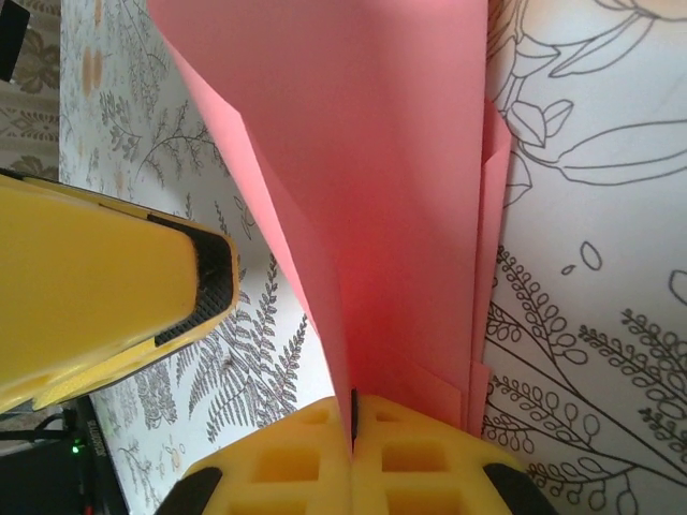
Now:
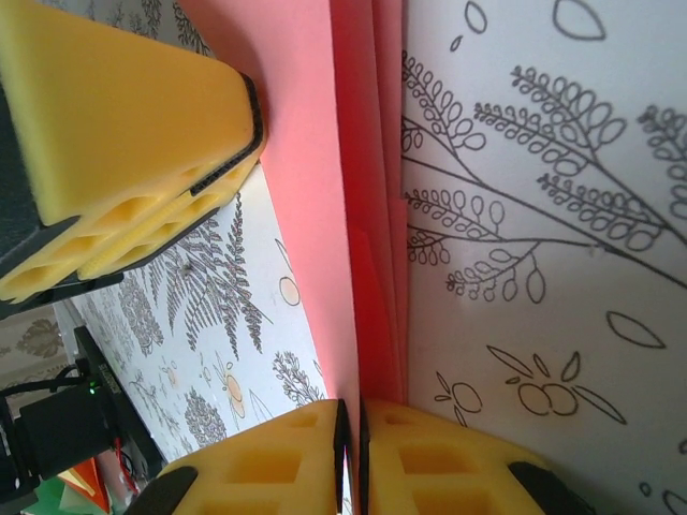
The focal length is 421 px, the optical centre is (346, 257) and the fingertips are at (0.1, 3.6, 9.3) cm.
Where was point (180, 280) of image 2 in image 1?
[215, 370]
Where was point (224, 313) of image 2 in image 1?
[260, 418]
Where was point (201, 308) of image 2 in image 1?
[232, 404]
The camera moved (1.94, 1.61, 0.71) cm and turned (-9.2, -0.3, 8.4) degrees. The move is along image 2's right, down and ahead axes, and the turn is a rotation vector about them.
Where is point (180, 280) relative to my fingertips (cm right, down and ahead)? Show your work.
Match in image 1: (215, 370)
Lens distortion: small
With the camera's turn undone = (215, 370) rotated by (9.2, 0.3, -8.4) degrees = (234, 317)
Shift in x = 234 - 180 = 54 px
Pixels from centre = 234 - 346 = -112 px
Depth = (focal length * move right - pixels from centre * move ahead) / shift = (421 * 1.94 - (-112) * 0.71) / 54 = (816.74 - (-79.52)) / 54 = 896.26 / 54 = 16.6 cm
Right of the camera = (x - centre x) * depth / focal length = (180 - 346) * 16.6 / 421 = -6.5 cm
Down from the camera = (y - centre y) * depth / focal length = (280 - 257) * 16.6 / 421 = 0.9 cm
Offset = (right, down, depth) - fingertips = (-6.5, 0.9, 16.6) - (0.1, 3.6, 9.3) = (-6.6, -2.7, 7.3) cm
Is that point where the fingertips would close? no
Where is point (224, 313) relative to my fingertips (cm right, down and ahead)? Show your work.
Match in image 1: (260, 418)
Lens distortion: small
With the camera's turn undone = (260, 418) rotated by (9.2, 0.3, -8.4) degrees = (285, 354)
Shift in x = 285 - 224 = 61 px
Pixels from centre = 285 - 346 = -61 px
Depth = (focal length * move right - pixels from centre * move ahead) / shift = (421 * 1.94 - (-61) * 0.71) / 61 = (816.74 - (-43.31)) / 61 = 860.05 / 61 = 14.1 cm
Right of the camera = (x - centre x) * depth / focal length = (224 - 346) * 14.1 / 421 = -4.1 cm
Down from the camera = (y - centre y) * depth / focal length = (313 - 257) * 14.1 / 421 = 1.9 cm
Offset = (right, down, depth) - fingertips = (-4.1, 1.9, 14.1) - (0.1, 3.6, 9.3) = (-4.2, -1.7, 4.8) cm
Is that point where the fingertips would close? no
